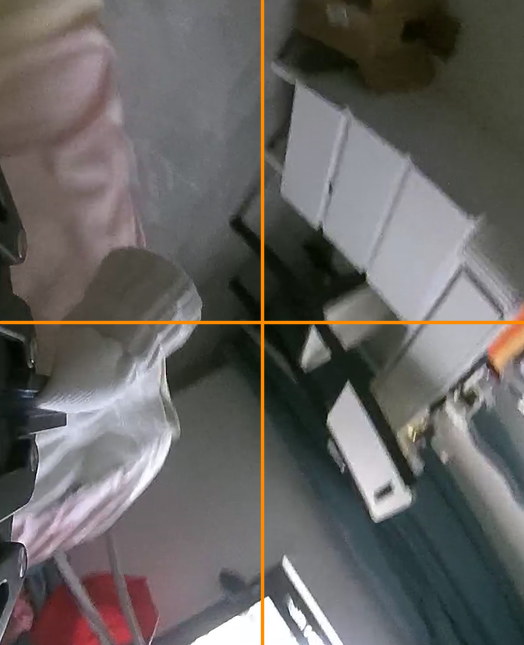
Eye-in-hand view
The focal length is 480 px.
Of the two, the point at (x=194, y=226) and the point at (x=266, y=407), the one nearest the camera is the point at (x=194, y=226).
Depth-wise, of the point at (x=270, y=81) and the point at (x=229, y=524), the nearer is the point at (x=270, y=81).
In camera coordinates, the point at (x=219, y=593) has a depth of 1.56 metres.
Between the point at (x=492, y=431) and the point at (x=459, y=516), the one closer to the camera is the point at (x=492, y=431).
